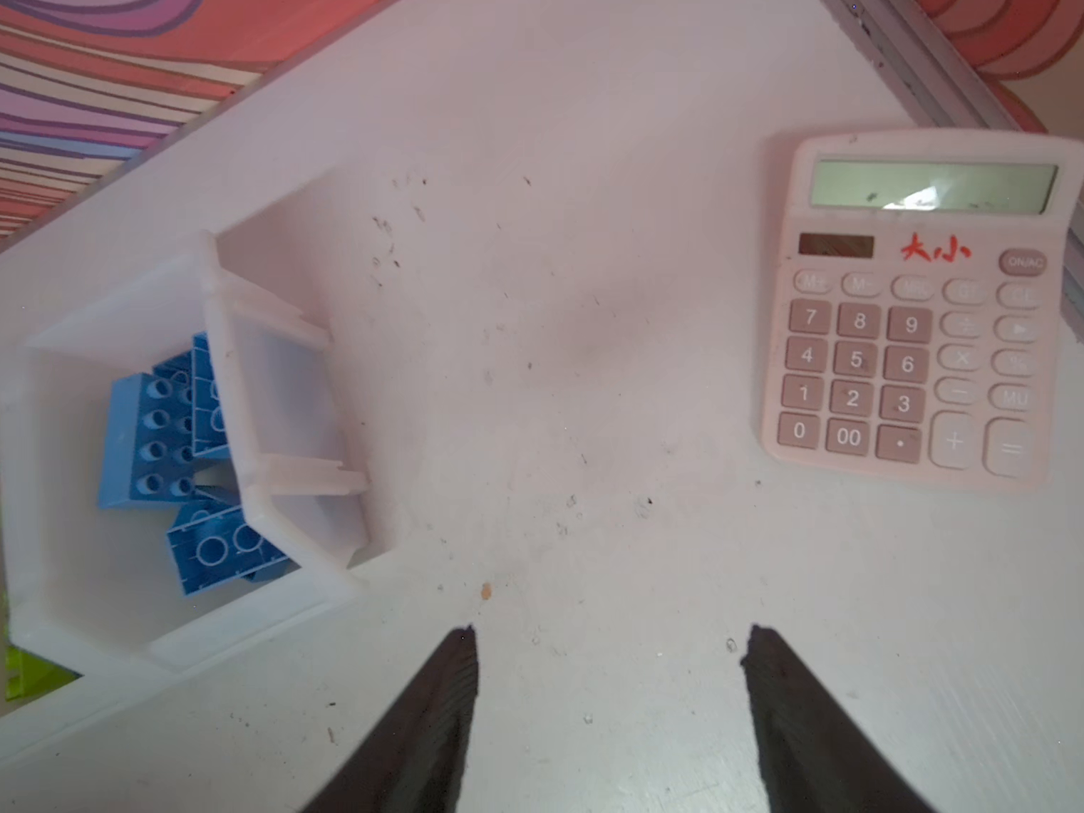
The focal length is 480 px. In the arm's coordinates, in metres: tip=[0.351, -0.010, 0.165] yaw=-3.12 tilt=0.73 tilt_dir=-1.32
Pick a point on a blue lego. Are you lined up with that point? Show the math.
Blue lego: pixel (150, 454)
Going straight down, the gripper lands at: (662, 566)
Offset right in the picture ≈ -0.254 m
Offset up in the picture ≈ 0.053 m
Picture right, in the arm's axes = (cos(yaw), sin(yaw)) = (cos(-3.12), sin(-3.12)) = (-1.000, -0.022)
Picture up, in the arm's axes = (-sin(yaw), cos(yaw)) = (0.022, -1.000)
Move = offset right · picture right + offset up · picture up = -0.254 · (-1.000, -0.022) + 0.053 · (0.022, -1.000) = (0.255, -0.047) m
New position = tip + move = (0.351, -0.010) + (0.255, -0.047) = (0.606, -0.057) m
Length of the move = √(0.255² + (-0.047)²) = 0.259 m
Lined up (within 0.02 m)? 0.259 ≥ 0.02, so no
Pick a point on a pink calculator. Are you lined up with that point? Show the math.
Pink calculator: pixel (914, 330)
Going straight down, the gripper lands at: (662, 566)
Offset right in the picture ≈ 0.120 m
Offset up in the picture ≈ 0.098 m
Picture right, in the arm's axes = (cos(yaw), sin(yaw)) = (cos(-3.12), sin(-3.12)) = (-1.000, -0.022)
Picture up, in the arm's axes = (-sin(yaw), cos(yaw)) = (0.022, -1.000)
Move = offset right · picture right + offset up · picture up = 0.120 · (-1.000, -0.022) + 0.098 · (0.022, -1.000) = (-0.118, -0.101) m
New position = tip + move = (0.351, -0.010) + (-0.118, -0.101) = (0.233, -0.111) m
Length of the move = √((-0.118)² + (-0.101)²) = 0.155 m
Lined up (within 0.02 m)? 0.155 ≥ 0.02, so no
